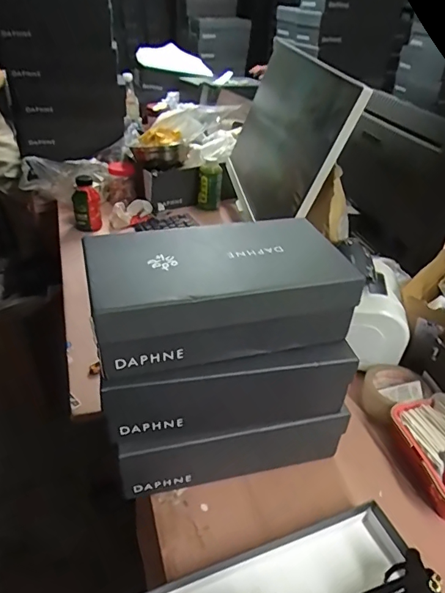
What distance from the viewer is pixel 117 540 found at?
1284 mm

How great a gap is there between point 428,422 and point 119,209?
881 millimetres

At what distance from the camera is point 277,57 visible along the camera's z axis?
113.5 cm

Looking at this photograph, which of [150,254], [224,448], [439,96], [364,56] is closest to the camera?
[150,254]

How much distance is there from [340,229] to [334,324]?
41.6 centimetres

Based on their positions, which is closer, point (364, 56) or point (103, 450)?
point (103, 450)

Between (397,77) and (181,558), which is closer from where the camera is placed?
(181,558)

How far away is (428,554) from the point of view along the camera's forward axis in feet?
1.784

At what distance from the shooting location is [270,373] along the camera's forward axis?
0.532m

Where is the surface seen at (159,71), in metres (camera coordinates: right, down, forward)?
(-0.267, -0.948, 1.930)

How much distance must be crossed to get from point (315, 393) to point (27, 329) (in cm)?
122.4

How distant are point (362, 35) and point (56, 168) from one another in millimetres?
1201

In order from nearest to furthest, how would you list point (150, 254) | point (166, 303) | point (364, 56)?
point (166, 303) < point (150, 254) < point (364, 56)

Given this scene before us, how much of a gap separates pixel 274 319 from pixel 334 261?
0.183 m

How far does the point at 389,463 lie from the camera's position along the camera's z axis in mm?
647

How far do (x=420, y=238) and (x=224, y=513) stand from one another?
624 millimetres

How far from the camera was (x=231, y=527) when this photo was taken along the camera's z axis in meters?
0.566

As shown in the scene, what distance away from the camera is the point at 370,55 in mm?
1727

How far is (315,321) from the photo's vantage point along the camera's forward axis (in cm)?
53.3

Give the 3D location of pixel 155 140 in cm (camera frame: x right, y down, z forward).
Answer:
(-18.8, -43.6, 128.3)

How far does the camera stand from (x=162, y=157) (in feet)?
4.238

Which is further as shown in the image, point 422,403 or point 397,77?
point 397,77

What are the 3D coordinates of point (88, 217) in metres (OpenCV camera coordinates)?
(-0.332, -0.194, 1.131)
